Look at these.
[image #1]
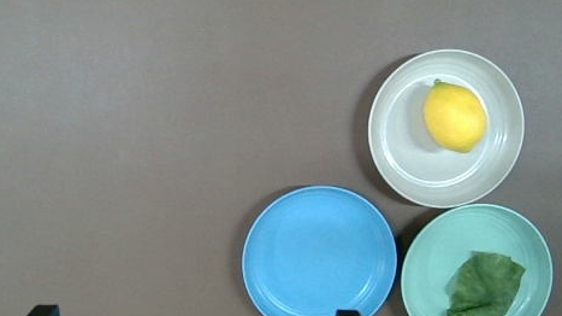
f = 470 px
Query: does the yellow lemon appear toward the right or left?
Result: right
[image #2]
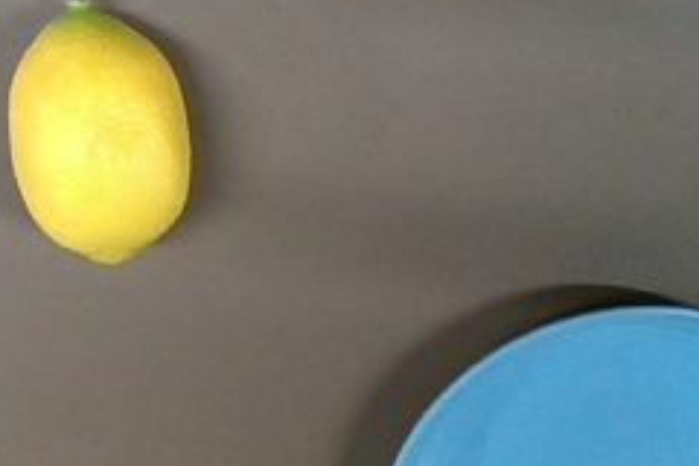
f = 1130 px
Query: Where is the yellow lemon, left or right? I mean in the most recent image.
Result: left
